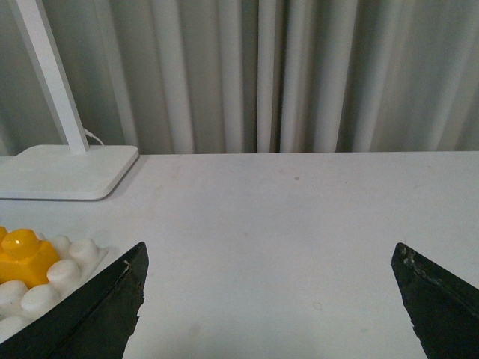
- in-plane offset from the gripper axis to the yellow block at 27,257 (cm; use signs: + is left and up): (+20.8, -13.0)
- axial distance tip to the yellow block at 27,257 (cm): 12.8
